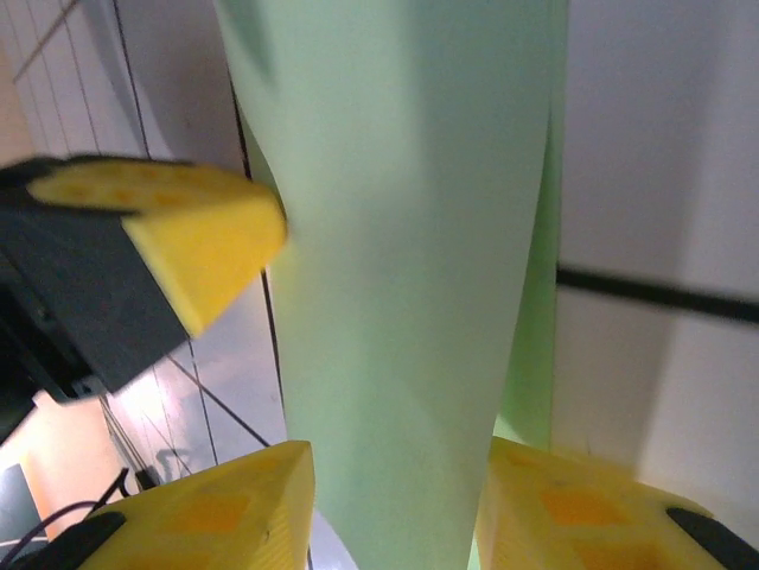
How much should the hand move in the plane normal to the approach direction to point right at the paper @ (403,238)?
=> right by 0.3 cm and up by 3.7 cm
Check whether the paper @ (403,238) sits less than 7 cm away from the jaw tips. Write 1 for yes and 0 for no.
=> 1
